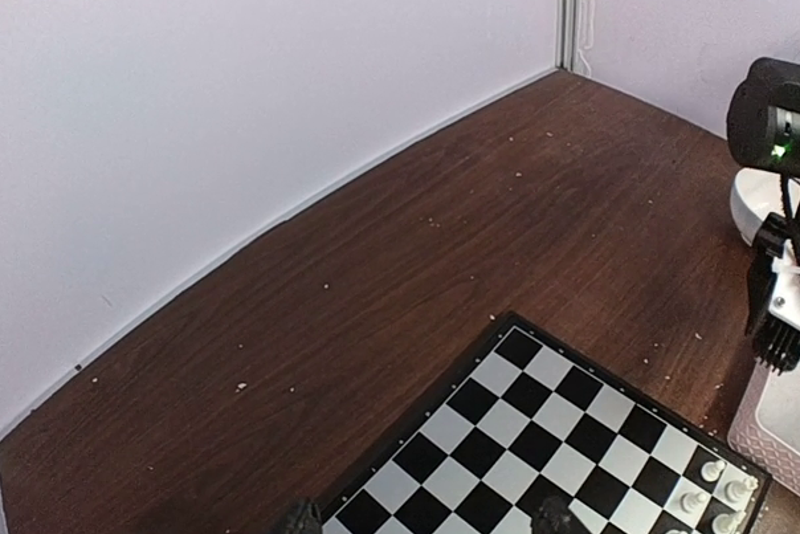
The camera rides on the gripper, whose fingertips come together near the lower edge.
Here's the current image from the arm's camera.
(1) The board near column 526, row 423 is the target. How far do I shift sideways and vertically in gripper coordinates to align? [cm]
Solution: Shift 7.8 centimetres right and 14.6 centimetres down.
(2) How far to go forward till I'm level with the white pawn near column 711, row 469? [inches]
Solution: About 5.2 inches, forward only.
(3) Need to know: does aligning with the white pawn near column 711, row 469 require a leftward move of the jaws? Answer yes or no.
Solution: no
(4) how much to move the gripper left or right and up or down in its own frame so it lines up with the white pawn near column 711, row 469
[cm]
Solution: Shift 22.0 centimetres right and 15.3 centimetres down.
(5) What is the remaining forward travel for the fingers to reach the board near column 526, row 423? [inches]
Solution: Looks like 7.8 inches.
